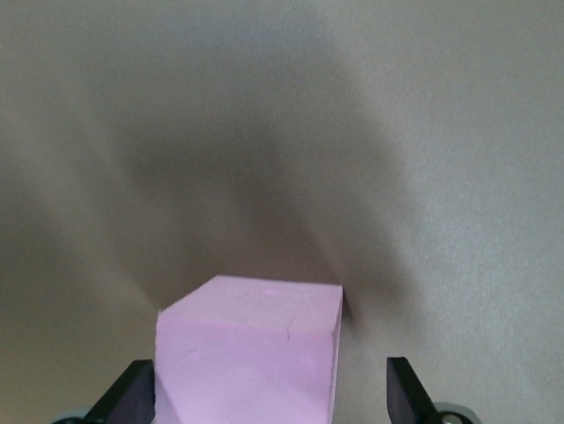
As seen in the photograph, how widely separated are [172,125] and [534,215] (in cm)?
16.9

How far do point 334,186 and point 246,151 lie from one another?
4.4cm

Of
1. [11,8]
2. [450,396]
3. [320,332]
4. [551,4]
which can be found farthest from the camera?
[11,8]

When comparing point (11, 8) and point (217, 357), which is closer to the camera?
point (217, 357)

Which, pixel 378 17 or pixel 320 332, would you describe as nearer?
pixel 320 332

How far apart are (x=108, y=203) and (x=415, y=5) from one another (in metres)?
0.17

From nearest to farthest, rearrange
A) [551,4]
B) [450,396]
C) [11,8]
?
[551,4] < [450,396] < [11,8]

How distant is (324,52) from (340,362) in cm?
14.4

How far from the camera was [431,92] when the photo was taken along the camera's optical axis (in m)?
0.17

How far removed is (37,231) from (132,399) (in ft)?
0.41

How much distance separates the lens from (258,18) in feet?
0.59

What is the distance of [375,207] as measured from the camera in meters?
0.18

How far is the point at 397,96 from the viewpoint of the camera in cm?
17.1

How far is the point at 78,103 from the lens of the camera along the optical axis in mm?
199

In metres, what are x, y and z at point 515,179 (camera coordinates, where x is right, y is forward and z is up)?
(0.101, 0.165, 0.014)

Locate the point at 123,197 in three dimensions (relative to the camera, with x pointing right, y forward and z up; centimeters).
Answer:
(-7.9, 19.9, 0.7)

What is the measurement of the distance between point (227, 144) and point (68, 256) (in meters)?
0.10

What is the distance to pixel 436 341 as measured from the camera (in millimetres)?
177

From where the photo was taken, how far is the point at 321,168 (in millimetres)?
180

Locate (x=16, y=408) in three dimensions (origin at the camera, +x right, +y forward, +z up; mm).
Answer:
(-149, 223, -110)

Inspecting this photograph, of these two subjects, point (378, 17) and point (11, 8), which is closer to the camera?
point (378, 17)

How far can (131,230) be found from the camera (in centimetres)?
20.0

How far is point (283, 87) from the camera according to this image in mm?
180
